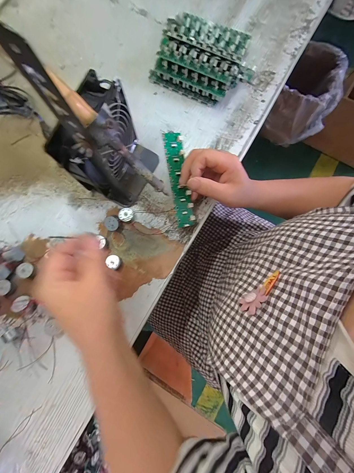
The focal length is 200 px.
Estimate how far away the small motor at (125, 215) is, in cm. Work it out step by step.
Edge pixels: (117, 215), (134, 215)
True span ≈ 2.7 cm
Span in pixels = 134 - 117 = 17 px
Distance from the camera = focal length * true span / span in pixels = 200 * 2.7 / 17 = 31.8 cm
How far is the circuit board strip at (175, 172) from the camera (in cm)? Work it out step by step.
Edge pixels: (170, 131), (187, 227)
True span ≈ 14.6 cm
Span in pixels = sqrt((187 - 170)^2 + (227 - 131)^2) = 97 px
Distance from the camera = focal length * true span / span in pixels = 200 * 14.6 / 97 = 30.1 cm
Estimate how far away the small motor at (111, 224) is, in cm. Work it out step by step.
Edge pixels: (103, 224), (119, 224)
True span ≈ 2.6 cm
Span in pixels = 119 - 103 = 16 px
Distance from the camera = focal length * true span / span in pixels = 200 * 2.6 / 16 = 32.5 cm
